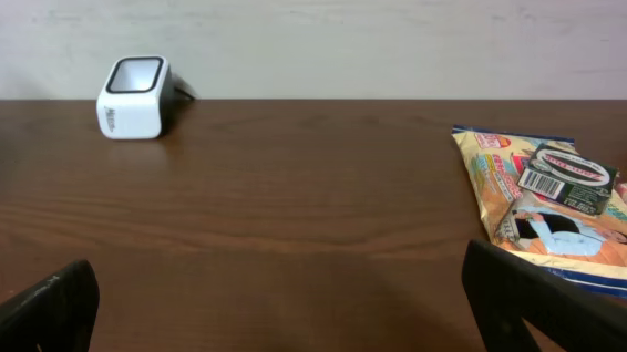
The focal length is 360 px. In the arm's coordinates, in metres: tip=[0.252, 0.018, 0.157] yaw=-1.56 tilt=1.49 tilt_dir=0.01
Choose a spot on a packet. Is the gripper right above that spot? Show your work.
Packet: at (558, 236)
Spot straight below the gripper: below the picture
Gap right in the picture ≈ 0.226 m
Gap up in the picture ≈ 0.150 m
Picture right, in the arm's axes = (cos(yaw), sin(yaw)) = (cos(-1.56), sin(-1.56)) = (0.011, -1.000)
Picture up, in the arm's axes = (-sin(yaw), cos(yaw)) = (1.000, 0.011)
Move = gap right * picture right + gap up * picture up = 0.226 * (0.011, -1.000) + 0.150 * (1.000, 0.011) = (0.152, -0.224) m
Target = tip + move = (0.252, 0.018) + (0.152, -0.224) = (0.404, -0.206) m
Distance to move = sqrt(0.152^2 + (-0.224)^2) = 0.271 m
Lined up (within 0.02 m)? 0.271 >= 0.02, so no
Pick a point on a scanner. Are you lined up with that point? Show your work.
Scanner: at (136, 99)
Spot straight below the gripper: below the picture
Gap right in the picture ≈ -0.184 m
Gap up in the picture ≈ 0.392 m
Picture right, in the arm's axes = (cos(yaw), sin(yaw)) = (cos(-1.56), sin(-1.56)) = (0.011, -1.000)
Picture up, in the arm's axes = (-sin(yaw), cos(yaw)) = (1.000, 0.011)
Move = gap right * picture right + gap up * picture up = -0.184 * (0.011, -1.000) + 0.392 * (1.000, 0.011) = (0.390, 0.188) m
Target = tip + move = (0.252, 0.018) + (0.390, 0.188) = (0.642, 0.206) m
Distance to move = sqrt(0.390^2 + 0.188^2) = 0.433 m
Lined up (within 0.02 m)? 0.433 >= 0.02, so no
